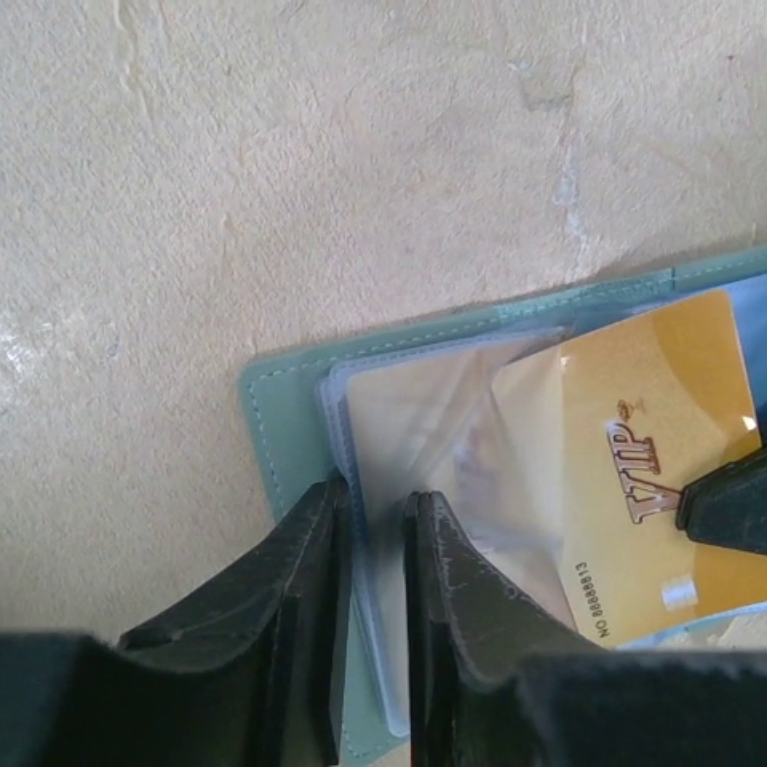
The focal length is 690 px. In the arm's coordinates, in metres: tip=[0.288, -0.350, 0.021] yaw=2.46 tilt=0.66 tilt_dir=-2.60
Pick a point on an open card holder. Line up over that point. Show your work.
Open card holder: at (280, 416)
Spot straight below the gripper: (374, 486)
Gap right in the image: about -0.020 m
Gap up in the image: about 0.017 m
Image right, in the arm's axes = (cos(yaw), sin(yaw)) = (cos(2.46), sin(2.46)) = (-0.777, 0.630)
Image up, in the arm's axes = (-sin(yaw), cos(yaw)) = (-0.630, -0.777)
Move = gap right * image right + gap up * image up = -0.020 * (-0.777, 0.630) + 0.017 * (-0.630, -0.777) = (0.005, -0.026) m
New position = tip + move = (0.288, -0.350) + (0.005, -0.026) = (0.293, -0.376) m
Length of the move = sqrt(0.005^2 + (-0.026)^2) = 0.026 m
Lined up already (within 0.02 m)? 0.026 >= 0.02, so no
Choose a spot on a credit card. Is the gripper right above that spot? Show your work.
Credit card: at (657, 449)
Spot straight below the gripper: (374, 486)
Gap right in the image: about 0.065 m
Gap up in the image: about 0.007 m
Image right, in the arm's axes = (cos(yaw), sin(yaw)) = (cos(2.46), sin(2.46)) = (-0.777, 0.630)
Image up, in the arm's axes = (-sin(yaw), cos(yaw)) = (-0.630, -0.777)
Move = gap right * image right + gap up * image up = 0.065 * (-0.777, 0.630) + 0.007 * (-0.630, -0.777) = (-0.055, 0.036) m
New position = tip + move = (0.288, -0.350) + (-0.055, 0.036) = (0.233, -0.314) m
Length of the move = sqrt((-0.055)^2 + 0.036^2) = 0.066 m
Lined up (within 0.02 m)? 0.066 >= 0.02, so no
